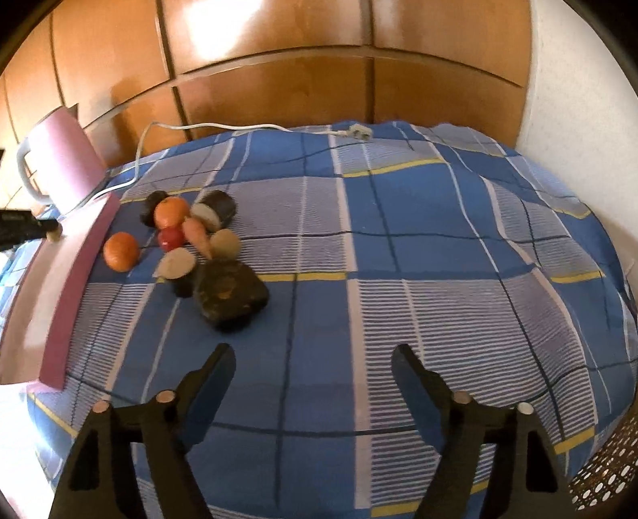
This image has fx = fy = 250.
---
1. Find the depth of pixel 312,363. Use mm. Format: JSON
{"result_mm": 132}
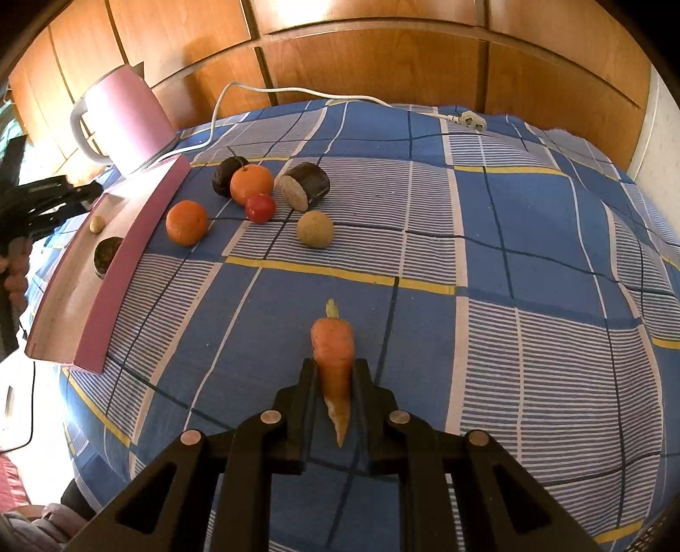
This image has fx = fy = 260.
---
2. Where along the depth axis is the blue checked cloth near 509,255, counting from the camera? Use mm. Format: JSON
{"result_mm": 160}
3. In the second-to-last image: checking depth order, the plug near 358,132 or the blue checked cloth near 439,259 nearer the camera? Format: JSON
{"result": "blue checked cloth"}
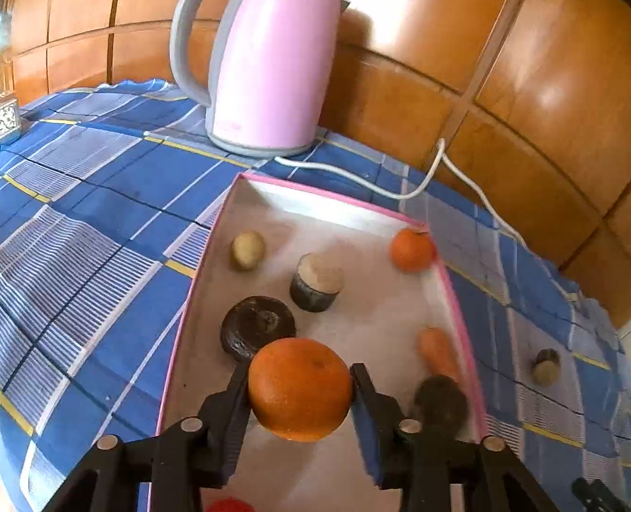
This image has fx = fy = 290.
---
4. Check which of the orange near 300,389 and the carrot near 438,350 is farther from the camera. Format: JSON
{"result": "carrot"}
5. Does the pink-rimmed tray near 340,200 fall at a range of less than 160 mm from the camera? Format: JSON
{"result": false}
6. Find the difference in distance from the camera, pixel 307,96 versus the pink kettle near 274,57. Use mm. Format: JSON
{"result_mm": 50}
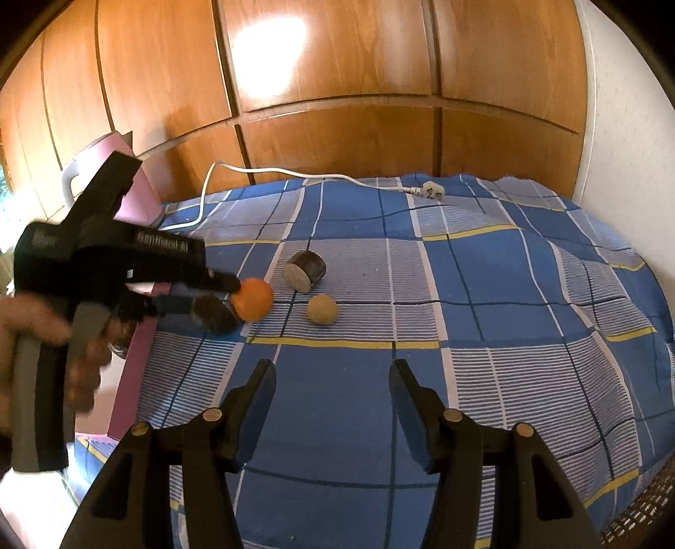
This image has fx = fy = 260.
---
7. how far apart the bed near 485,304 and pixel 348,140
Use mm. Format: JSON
{"result_mm": 384}
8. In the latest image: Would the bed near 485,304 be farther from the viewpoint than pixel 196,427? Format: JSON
{"result": true}
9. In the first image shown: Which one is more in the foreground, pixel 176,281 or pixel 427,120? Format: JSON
{"result": "pixel 176,281"}
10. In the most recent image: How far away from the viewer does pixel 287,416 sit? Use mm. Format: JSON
{"result_mm": 162}
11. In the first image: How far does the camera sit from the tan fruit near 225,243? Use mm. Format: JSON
{"result_mm": 187}
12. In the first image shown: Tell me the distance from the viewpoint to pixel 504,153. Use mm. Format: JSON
{"result_mm": 346}
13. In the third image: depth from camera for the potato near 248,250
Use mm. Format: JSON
{"result_mm": 188}
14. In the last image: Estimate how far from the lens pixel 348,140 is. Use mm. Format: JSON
{"result_mm": 427}
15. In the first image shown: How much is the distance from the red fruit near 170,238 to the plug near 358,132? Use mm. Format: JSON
{"result_mm": 295}
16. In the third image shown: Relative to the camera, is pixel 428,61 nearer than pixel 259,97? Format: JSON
{"result": false}
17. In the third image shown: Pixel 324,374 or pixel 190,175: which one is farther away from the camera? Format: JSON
{"result": "pixel 190,175"}
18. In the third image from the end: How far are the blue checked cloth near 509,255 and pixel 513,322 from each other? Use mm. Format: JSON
{"result_mm": 57}
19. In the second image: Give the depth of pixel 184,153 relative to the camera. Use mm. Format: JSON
{"result_mm": 360}
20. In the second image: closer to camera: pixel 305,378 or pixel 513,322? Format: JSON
{"result": "pixel 305,378"}
